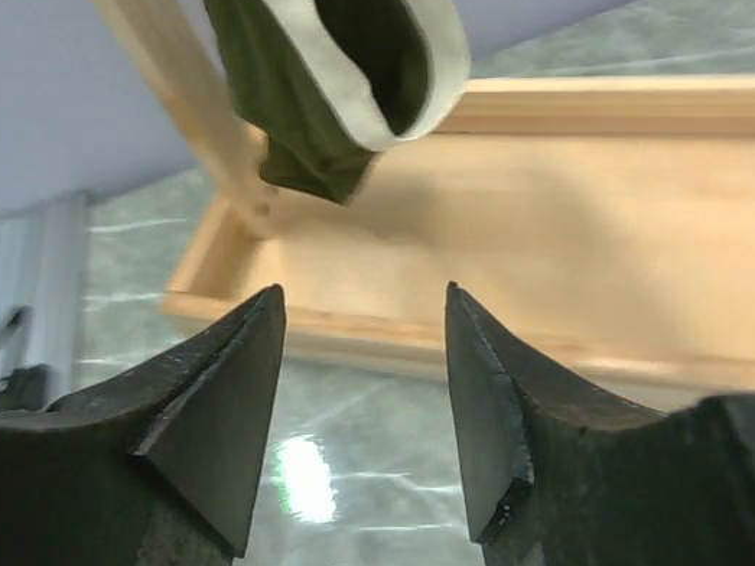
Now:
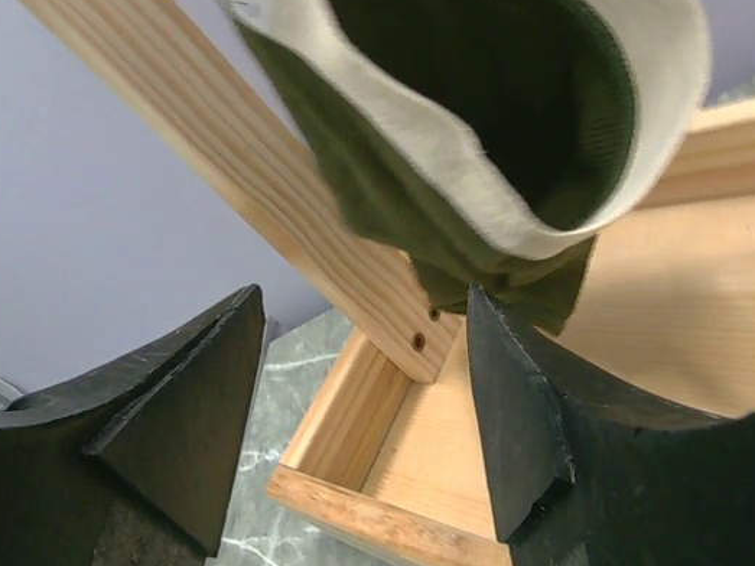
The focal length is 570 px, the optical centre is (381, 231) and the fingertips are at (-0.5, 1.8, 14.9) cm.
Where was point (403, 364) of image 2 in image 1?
[252, 226]
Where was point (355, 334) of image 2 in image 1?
[218, 202]
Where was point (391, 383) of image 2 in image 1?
[238, 239]
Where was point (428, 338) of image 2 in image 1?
[270, 207]
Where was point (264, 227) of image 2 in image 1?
[179, 114]
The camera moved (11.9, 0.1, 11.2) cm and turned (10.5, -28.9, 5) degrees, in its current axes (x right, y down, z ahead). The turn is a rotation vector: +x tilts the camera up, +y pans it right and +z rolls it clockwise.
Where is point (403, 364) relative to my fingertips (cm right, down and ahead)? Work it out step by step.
Match in image 1: (252, 226)
Lens distortion: small
Corrected for the turn = (252, 226) rotated by (-10.5, 28.9, -5) degrees = (552, 333)
Disparity in x = 552 - 403 = 149 px
Pixels from centre = 552 - 381 = 171 px
Depth = (focal length × move right - pixels from centre × move ahead) / disparity = (570 × 11.9 - 171 × 11.2) / 149 = (6783 - 1915.2) / 149 = 4867.8 / 149 = 32.7 cm
Right of the camera = (x - centre x) × depth / focal length = (403 - 381) × 32.7 / 570 = 1.3 cm
Down from the camera = (y - centre y) × depth / focal length = (364 - 231) × 32.7 / 570 = 7.6 cm
Offset = (right, down, depth) - fingertips = (1.3, 7.6, 32.7) - (-0.5, 1.8, 14.9) = (1.8, 5.8, 17.8) cm
Would closing now pinch that exact spot? no
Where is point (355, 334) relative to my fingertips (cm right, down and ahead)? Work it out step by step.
Match in image 1: (218, 202)
Lens distortion: small
Corrected for the turn = (218, 202) rotated by (-10.5, 28.9, -5) degrees = (515, 310)
Disparity in x = 515 - 355 = 160 px
Pixels from centre = 515 - 381 = 134 px
Depth = (focal length × move right - pixels from centre × move ahead) / disparity = (570 × 11.9 - 134 × 11.2) / 160 = (6783 - 1500.8) / 160 = 5282.2 / 160 = 33.0 cm
Right of the camera = (x - centre x) × depth / focal length = (355 - 381) × 33.0 / 570 = -1.5 cm
Down from the camera = (y - centre y) × depth / focal length = (334 - 231) × 33.0 / 570 = 6.0 cm
Offset = (right, down, depth) - fingertips = (-1.5, 6.0, 33.0) - (-0.5, 1.8, 14.9) = (-1.0, 4.2, 18.1) cm
Would closing now pinch that exact spot? no
